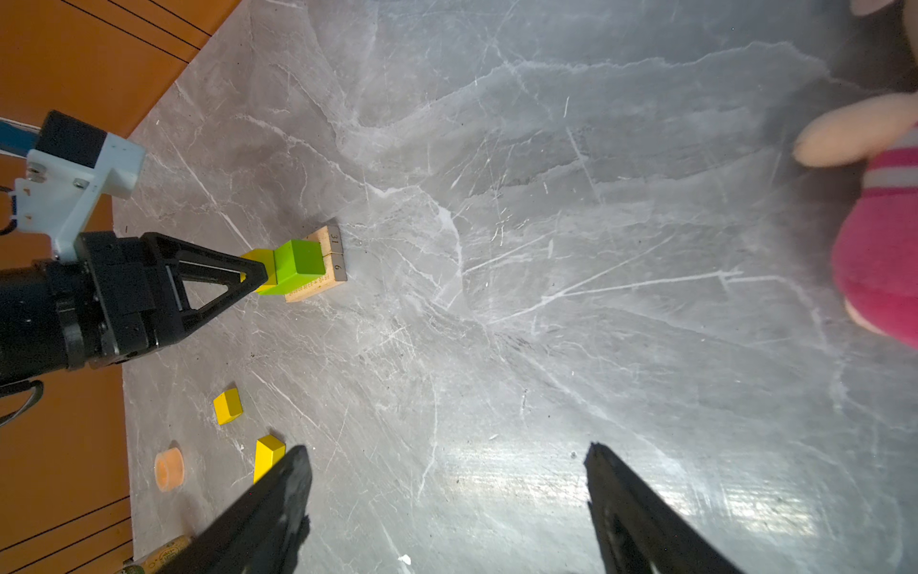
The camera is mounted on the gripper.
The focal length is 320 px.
The lateral shift required before the jaws line up with the yellow cube at pixel (x=269, y=449) is 0.184 m to the left.
The hand-frame displacement from the fingertips to the pink plush toy is 0.151 m to the right, 0.073 m up and 0.074 m forward.
The yellow cube at pixel (x=269, y=449) has a depth from the camera of 0.336 m.
